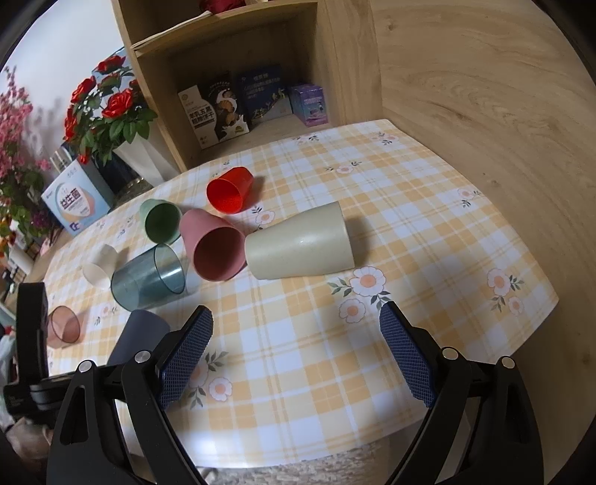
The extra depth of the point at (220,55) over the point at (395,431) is 41.9 centimeters.
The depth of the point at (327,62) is 41.0 centimeters.
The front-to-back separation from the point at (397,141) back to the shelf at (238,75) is 15.0 centimeters.
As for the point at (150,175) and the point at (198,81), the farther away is the point at (198,81).
